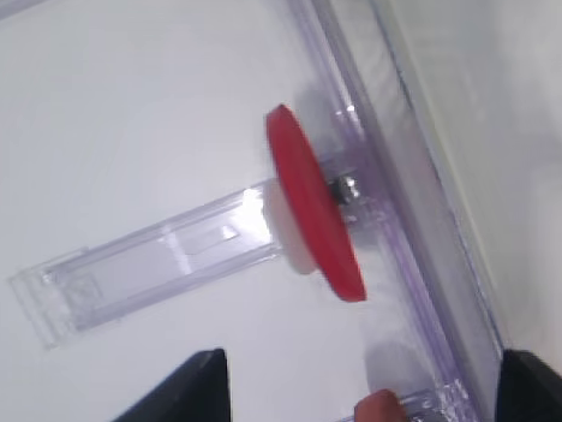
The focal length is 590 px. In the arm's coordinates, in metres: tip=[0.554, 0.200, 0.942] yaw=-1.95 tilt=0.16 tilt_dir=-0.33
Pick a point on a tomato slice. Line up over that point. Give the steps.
Tomato slice: pixel (316, 215)
Spot straight below the gripper: (361, 259)
Gap right in the picture ≈ -0.014 m
Gap up in the picture ≈ 0.019 m
Picture right, in the arm's axes = (cos(yaw), sin(yaw)) = (cos(-1.95), sin(-1.95)) = (-0.370, -0.929)
Picture up, in the arm's axes = (-sin(yaw), cos(yaw)) = (0.929, -0.370)
Move = gap right × picture right + gap up × picture up = -0.014 × (-0.370, -0.929) + 0.019 × (0.929, -0.370) = (0.023, 0.006) m
Target = tip + move = (0.554, 0.200) + (0.023, 0.006) = (0.577, 0.206) m
Distance to move = √(0.023² + 0.006²) = 0.024 m
Lined up already (within 0.02 m)? 0.024 ≥ 0.02, so no
